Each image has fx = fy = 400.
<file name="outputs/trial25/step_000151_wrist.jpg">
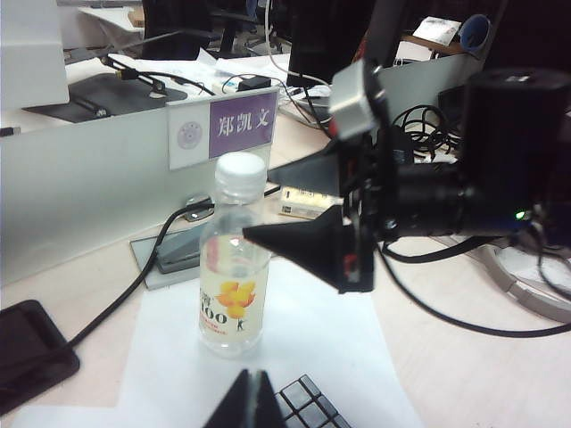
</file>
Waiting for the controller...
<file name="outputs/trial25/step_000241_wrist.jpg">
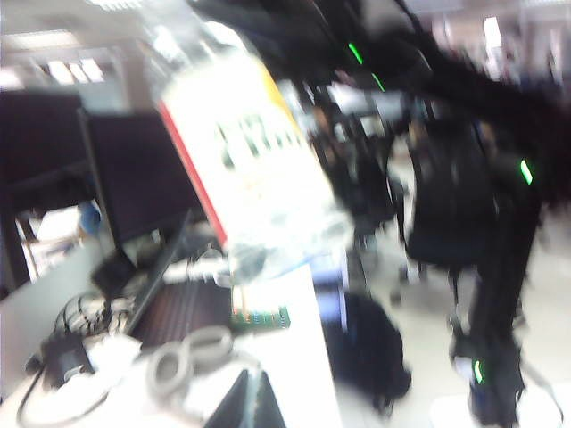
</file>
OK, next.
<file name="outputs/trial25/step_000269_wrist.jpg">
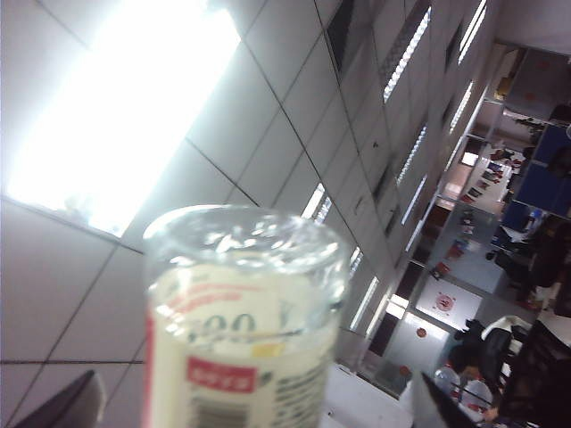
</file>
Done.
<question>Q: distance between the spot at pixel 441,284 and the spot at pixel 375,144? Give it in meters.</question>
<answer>3.415 metres.</answer>
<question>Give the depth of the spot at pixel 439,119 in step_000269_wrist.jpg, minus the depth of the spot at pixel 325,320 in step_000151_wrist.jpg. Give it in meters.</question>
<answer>4.922 metres.</answer>
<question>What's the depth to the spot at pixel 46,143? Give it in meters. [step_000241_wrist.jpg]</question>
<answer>1.125 metres.</answer>
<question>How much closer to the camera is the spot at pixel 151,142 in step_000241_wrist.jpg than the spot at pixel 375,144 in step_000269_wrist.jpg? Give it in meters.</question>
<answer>2.752 metres.</answer>
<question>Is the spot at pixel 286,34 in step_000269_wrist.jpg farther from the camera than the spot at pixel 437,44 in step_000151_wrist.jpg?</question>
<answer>Yes.</answer>
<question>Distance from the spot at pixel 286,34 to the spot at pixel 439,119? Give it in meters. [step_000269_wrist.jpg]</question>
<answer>3.732 metres.</answer>
